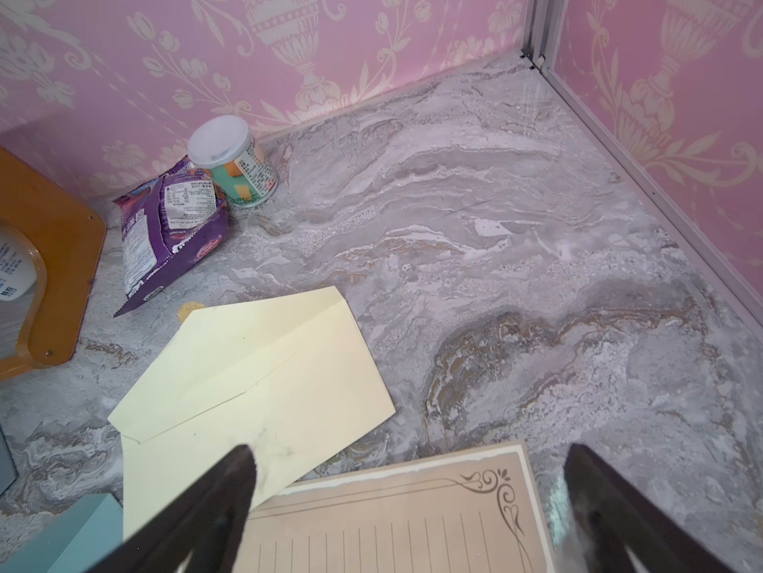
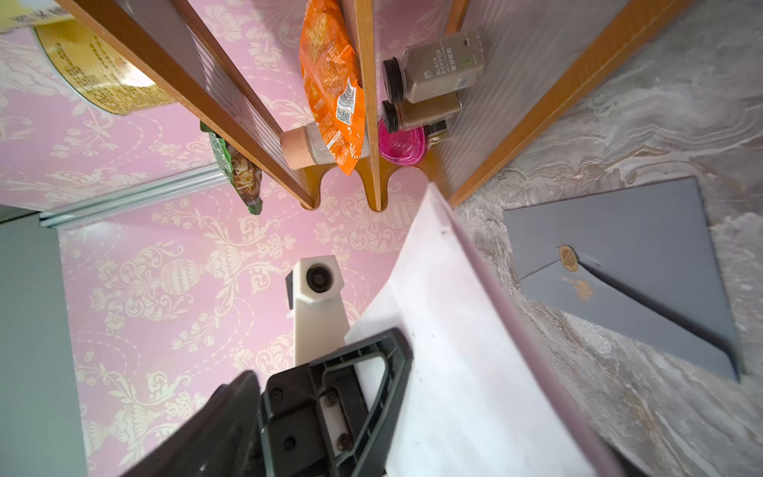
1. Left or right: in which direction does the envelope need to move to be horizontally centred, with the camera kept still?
left
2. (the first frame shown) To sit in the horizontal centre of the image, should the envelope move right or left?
right
